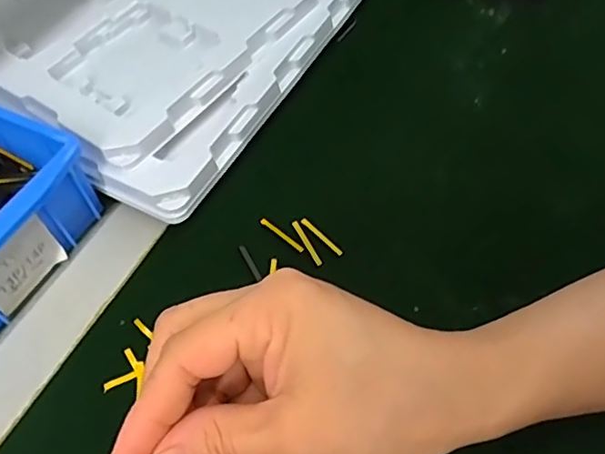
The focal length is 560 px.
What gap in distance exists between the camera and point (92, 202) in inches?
13.83

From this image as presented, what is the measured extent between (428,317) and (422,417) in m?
0.135

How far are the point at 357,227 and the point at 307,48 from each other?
0.475 feet

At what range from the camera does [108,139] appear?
33.6 centimetres

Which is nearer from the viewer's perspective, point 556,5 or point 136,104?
point 136,104

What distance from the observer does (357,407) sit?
169mm

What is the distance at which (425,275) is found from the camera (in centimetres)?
31.9

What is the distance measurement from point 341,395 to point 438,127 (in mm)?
259

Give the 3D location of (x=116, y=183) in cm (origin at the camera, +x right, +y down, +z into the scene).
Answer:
(-11.2, -2.6, 33.9)

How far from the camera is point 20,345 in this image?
0.317m

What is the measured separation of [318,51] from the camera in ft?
1.337

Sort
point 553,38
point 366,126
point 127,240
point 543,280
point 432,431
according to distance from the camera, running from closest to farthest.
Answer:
point 432,431, point 543,280, point 127,240, point 366,126, point 553,38

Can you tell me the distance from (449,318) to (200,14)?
0.893ft

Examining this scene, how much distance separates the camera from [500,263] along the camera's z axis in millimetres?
318

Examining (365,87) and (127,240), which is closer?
(127,240)

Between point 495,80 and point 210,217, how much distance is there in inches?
9.22

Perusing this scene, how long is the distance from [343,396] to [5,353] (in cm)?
23.3

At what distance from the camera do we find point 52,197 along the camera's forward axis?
1.029ft

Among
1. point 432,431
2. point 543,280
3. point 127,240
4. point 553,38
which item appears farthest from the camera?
point 553,38

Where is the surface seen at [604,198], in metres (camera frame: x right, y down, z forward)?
(0.179, -0.017, 0.329)

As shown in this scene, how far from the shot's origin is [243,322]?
17.9 centimetres

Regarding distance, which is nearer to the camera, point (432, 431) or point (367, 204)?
point (432, 431)

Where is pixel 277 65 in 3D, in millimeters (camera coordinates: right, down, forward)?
(-17, -110, 385)
